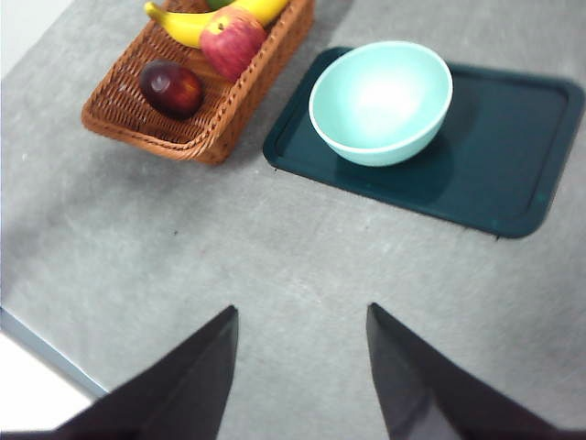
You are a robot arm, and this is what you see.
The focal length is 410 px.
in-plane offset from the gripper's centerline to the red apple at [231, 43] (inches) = 2.8 left / 3.4 up
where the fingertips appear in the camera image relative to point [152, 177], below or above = below
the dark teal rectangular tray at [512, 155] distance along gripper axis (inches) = 9.6
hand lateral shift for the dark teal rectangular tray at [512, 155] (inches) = 7.1 right
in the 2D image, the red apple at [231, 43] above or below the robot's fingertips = above
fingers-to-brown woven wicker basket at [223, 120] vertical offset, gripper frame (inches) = 0.7 up
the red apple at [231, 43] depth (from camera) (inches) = 16.9
